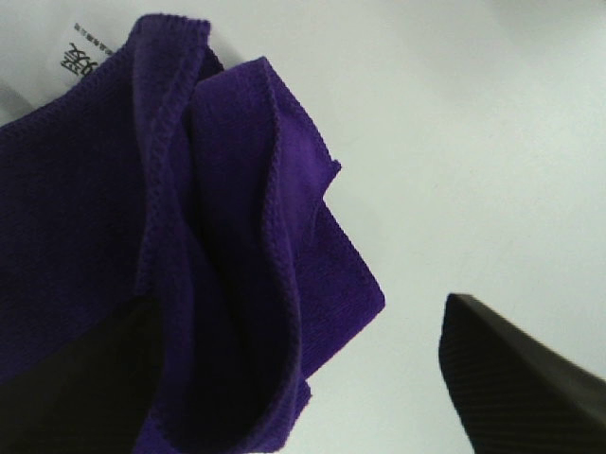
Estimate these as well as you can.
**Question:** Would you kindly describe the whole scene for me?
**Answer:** A crumpled, folded piece of dark purple cloth lies on a plain, pale surface. Part of a white item with black printed characters shows at the upper left. Dark, blurry shapes that look like gripper fingers come in at the lower edges.

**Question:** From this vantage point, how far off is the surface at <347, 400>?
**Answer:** Approximately 219 millimeters

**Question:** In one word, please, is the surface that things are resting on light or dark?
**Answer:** Light

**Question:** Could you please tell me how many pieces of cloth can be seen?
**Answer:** Just one

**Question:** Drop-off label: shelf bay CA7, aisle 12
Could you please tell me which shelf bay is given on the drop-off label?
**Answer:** The shelf bay is CA7.

